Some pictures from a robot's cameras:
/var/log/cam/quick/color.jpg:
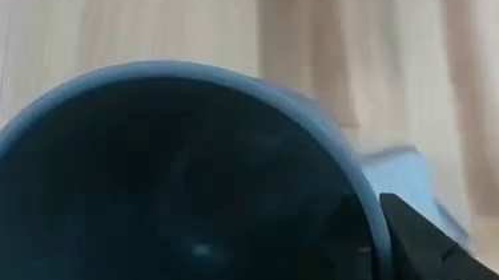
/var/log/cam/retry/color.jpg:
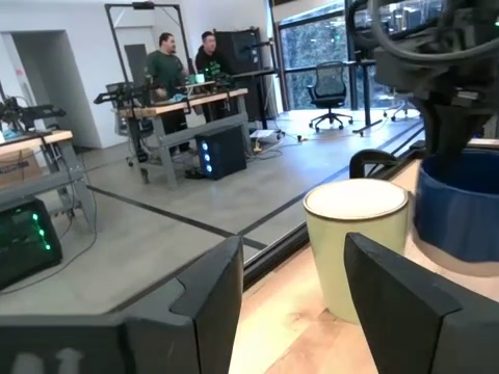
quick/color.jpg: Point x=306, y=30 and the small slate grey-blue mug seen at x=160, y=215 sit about 304 mm from each other.
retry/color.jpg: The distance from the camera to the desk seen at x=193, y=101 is 3182 mm.
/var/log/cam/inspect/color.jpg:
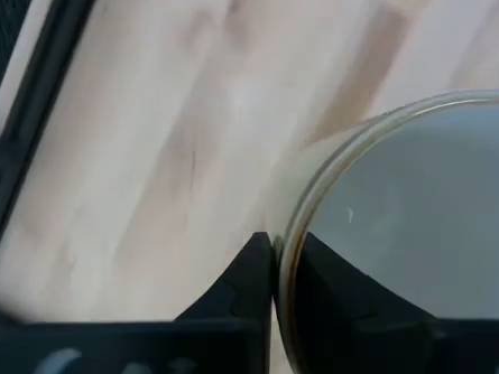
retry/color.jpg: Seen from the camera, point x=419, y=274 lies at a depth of 74 mm.
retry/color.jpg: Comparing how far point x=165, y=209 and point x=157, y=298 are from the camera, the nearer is point x=157, y=298.
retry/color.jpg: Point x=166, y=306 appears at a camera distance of 62 mm.
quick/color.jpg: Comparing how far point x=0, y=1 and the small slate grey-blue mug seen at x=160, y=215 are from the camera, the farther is point x=0, y=1.
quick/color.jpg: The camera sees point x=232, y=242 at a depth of 147 mm.
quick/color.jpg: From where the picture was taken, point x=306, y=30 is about 407 mm away.
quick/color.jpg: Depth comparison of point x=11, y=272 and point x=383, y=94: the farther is point x=383, y=94.
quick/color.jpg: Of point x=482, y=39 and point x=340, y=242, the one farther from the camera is point x=482, y=39.
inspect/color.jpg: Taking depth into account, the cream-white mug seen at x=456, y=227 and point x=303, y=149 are 171 mm apart.
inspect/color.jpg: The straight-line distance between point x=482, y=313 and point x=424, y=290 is 22 mm.
